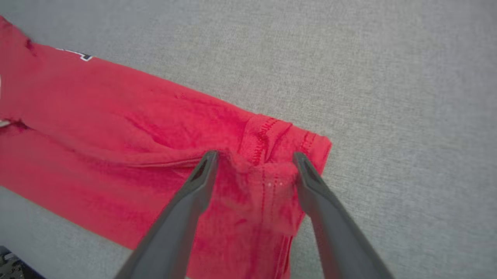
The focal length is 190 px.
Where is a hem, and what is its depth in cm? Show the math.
Position in the image: (272, 131)
Edges: (245, 127), (277, 147)
Apparent size = sqrt((277 - 245)^2 + (147 - 127)^2) = 38 px
Physical size: about 2.7 cm
Depth = focal length * physical size / apparent size = 190 * 2.7 / 38 = 13.5 cm
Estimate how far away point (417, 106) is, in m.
0.14
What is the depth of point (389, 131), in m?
0.14
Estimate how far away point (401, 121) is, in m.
0.14
